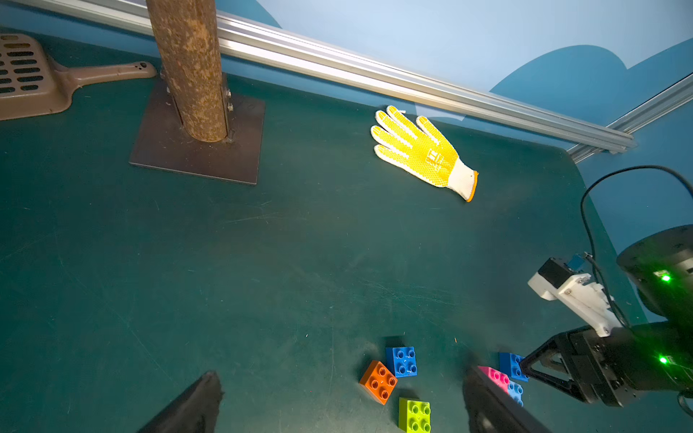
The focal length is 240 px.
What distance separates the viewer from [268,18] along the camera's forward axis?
1.122ft

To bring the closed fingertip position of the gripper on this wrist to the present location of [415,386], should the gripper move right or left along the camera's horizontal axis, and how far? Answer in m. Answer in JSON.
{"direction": "right", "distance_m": 0.094}

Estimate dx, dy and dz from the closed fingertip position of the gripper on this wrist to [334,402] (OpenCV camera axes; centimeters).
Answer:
(-0.9, 13.4, 17.8)

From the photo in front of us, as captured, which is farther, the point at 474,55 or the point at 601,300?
the point at 474,55

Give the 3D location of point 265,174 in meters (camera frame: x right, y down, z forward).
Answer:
(-0.108, -0.069, 0.337)

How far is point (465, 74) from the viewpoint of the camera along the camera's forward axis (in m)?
0.44

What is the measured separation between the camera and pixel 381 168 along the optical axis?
408mm

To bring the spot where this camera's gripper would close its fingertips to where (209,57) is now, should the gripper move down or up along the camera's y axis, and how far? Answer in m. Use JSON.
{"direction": "up", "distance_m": 0.206}

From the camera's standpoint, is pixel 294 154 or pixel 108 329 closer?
pixel 108 329

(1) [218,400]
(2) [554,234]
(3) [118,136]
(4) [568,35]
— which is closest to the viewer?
(1) [218,400]

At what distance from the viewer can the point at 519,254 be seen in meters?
0.45

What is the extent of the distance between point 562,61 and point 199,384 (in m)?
0.65

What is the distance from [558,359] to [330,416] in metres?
0.29

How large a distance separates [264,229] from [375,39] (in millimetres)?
324

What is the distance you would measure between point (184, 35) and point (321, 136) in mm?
208

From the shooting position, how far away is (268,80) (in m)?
0.40

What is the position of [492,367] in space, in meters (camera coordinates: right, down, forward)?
(0.220, 0.190, 0.355)

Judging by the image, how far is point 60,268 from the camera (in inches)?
9.33

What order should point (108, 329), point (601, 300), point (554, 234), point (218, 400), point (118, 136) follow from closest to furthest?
point (218, 400) → point (108, 329) → point (601, 300) → point (118, 136) → point (554, 234)

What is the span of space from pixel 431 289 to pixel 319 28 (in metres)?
0.40

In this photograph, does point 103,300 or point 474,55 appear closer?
point 103,300

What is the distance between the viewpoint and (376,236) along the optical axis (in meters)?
0.36

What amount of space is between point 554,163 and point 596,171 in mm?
116

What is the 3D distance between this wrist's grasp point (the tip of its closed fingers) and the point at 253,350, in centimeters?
21.0

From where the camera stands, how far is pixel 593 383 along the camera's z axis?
0.24 meters

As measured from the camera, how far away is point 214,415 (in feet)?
0.29

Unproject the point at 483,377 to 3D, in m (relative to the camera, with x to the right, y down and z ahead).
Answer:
(0.046, 0.045, 0.079)
